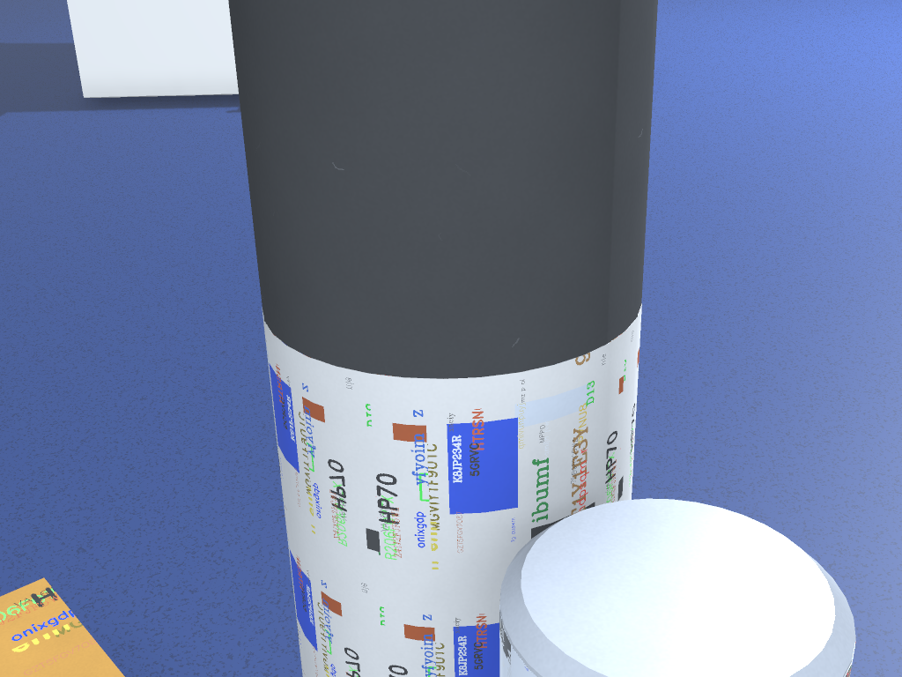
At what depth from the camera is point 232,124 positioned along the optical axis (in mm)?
1088

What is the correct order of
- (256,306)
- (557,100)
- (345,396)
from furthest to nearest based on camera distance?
1. (256,306)
2. (345,396)
3. (557,100)

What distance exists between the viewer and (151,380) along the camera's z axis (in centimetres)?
55.5

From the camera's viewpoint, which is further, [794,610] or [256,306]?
[256,306]

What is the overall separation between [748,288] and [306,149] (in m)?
0.499

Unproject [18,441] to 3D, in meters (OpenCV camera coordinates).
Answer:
(-0.206, 0.049, 0.500)

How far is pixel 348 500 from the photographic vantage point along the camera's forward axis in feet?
0.741

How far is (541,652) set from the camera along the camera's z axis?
7.30 inches

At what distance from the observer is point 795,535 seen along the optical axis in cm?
41.6

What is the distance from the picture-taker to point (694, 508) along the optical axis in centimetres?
22.1

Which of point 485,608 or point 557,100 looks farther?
point 485,608

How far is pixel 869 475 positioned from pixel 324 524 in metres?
0.304

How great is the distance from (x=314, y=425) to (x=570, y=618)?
6.9 cm

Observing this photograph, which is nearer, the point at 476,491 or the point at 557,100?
the point at 557,100

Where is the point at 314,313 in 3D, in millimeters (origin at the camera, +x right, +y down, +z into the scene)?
(-27, -5, 211)

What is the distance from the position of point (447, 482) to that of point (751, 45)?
135.9 centimetres

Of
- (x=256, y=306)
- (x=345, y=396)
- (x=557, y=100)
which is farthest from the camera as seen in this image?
(x=256, y=306)

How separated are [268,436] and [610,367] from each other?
0.995 feet

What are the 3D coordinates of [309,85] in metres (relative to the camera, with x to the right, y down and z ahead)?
(-0.026, -0.046, 0.190)

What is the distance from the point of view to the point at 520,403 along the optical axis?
0.692 feet

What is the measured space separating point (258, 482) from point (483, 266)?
290 millimetres

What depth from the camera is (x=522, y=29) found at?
18.1cm

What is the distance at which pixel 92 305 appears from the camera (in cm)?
65.2
